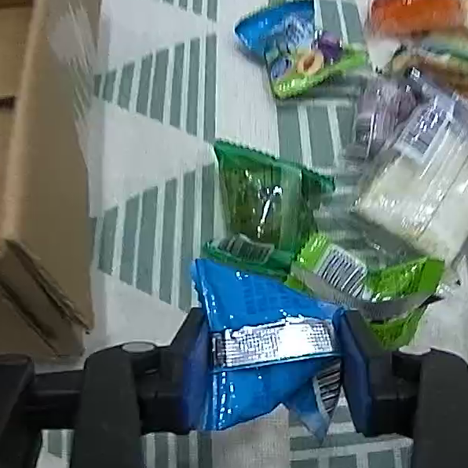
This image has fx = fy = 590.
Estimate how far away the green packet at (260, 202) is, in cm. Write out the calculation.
Physical span ≈ 3.4 cm
Endpoints: (246, 239), (277, 158)
Apparent span = √((277 - 246)² + (239 - 158)²) = 87 px
Distance from the camera = focal length · physical span / apparent span = 590 · 3.4 / 87 = 23.1 cm
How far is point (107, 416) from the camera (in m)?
0.076
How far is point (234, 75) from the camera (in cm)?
28.5
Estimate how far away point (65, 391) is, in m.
0.090
